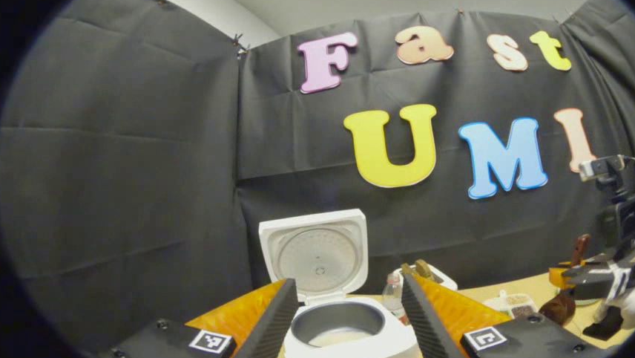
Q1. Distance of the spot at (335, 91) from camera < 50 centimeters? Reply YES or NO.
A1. NO

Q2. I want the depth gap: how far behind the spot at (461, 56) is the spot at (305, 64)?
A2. Approximately 28.0 centimeters

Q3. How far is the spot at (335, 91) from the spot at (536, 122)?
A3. Approximately 89.8 centimeters

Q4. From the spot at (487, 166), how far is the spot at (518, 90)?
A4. Approximately 43.8 centimeters

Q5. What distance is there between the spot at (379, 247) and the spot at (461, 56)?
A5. Approximately 99.8 centimeters

